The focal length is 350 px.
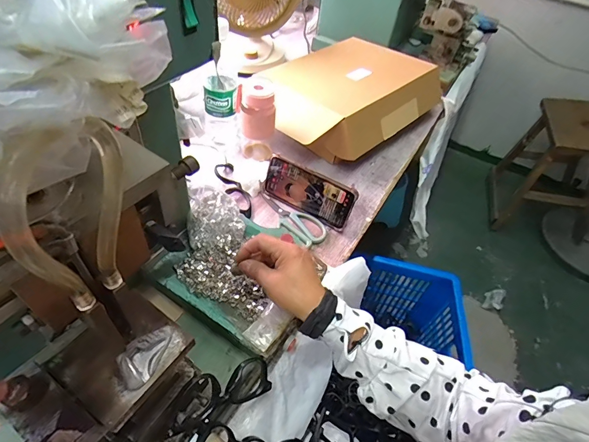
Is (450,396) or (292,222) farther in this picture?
(292,222)

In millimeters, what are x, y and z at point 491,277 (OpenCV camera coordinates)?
(866, 249, 1532)

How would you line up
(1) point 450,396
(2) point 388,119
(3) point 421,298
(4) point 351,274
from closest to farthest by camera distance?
(1) point 450,396 → (4) point 351,274 → (2) point 388,119 → (3) point 421,298

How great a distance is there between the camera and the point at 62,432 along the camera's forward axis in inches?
8.70

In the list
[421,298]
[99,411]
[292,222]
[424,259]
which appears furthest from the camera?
[424,259]

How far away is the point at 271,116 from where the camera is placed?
67.4cm

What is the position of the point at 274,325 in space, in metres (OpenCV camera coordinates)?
(-0.023, 0.122, 0.406)

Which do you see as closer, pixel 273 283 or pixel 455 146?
pixel 273 283

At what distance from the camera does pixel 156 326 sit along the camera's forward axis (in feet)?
0.902

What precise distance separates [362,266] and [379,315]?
71.0 cm

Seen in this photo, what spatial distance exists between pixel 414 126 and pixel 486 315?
3.054 ft

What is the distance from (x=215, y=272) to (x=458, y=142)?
84.73 inches

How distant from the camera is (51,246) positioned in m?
0.152

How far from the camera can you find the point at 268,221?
2.012ft

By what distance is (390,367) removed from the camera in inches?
14.11

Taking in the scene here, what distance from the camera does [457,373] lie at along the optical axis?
364mm

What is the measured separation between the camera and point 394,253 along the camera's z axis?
1.584 metres

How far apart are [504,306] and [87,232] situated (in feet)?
5.223

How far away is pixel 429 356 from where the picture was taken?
1.218 ft

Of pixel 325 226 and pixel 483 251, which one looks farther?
pixel 483 251

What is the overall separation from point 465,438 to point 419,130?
27.74 inches

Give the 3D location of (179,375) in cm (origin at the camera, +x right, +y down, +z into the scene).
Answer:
(-10.0, 13.4, 30.3)

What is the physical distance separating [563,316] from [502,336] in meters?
0.321
